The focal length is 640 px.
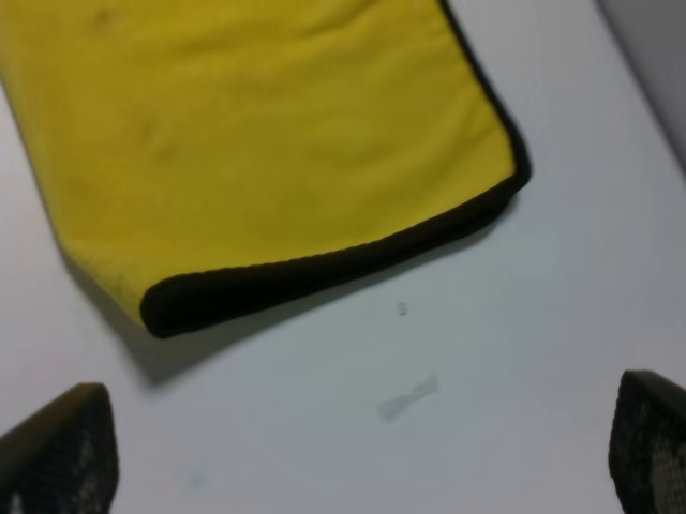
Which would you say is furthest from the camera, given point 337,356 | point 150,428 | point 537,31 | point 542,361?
point 537,31

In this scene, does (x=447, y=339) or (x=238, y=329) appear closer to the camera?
(x=238, y=329)

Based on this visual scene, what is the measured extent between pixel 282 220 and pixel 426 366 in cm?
12.3

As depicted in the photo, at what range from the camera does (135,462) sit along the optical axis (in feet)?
1.034

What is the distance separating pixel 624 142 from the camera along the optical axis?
49.1cm

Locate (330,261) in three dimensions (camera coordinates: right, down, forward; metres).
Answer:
(-0.006, 0.000, 0.352)

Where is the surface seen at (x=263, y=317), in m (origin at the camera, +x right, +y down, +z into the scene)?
(-0.043, 0.031, 0.355)

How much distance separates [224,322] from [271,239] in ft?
0.169

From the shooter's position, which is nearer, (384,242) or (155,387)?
(155,387)

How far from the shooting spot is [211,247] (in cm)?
33.6

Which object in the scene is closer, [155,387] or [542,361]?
[155,387]

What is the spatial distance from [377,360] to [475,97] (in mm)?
198

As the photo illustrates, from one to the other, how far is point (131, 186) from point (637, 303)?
13.63 inches

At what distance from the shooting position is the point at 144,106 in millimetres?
351

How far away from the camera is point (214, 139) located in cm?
36.0

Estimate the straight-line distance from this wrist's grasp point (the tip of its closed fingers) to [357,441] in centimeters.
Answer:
24.9

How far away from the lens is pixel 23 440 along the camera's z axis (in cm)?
9.4

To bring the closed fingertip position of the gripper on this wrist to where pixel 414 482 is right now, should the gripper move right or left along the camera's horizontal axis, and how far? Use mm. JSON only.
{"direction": "right", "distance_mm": 37}

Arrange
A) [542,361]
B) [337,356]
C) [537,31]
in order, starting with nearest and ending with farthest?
[337,356] → [542,361] → [537,31]

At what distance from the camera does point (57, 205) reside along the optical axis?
0.325m

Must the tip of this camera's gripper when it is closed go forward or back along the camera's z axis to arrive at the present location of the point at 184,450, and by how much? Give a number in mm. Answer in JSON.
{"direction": "forward", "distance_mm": 205}

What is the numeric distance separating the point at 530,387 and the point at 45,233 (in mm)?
294

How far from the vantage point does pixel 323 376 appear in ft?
1.182

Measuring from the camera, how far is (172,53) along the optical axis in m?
0.362

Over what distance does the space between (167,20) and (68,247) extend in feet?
0.466

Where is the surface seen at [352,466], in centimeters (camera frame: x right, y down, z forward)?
(0.6, 11.2, 35.5)

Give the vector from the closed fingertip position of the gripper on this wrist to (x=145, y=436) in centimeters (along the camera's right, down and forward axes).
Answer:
(-10.1, 5.5, 20.0)
